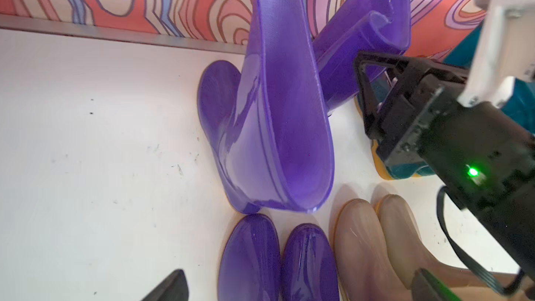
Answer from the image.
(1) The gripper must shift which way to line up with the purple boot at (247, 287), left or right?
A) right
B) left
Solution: B) left
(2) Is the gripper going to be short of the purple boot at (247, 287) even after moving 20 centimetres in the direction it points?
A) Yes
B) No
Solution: B) No
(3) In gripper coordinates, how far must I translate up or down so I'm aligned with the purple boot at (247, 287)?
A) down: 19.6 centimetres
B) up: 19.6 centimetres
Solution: A) down: 19.6 centimetres
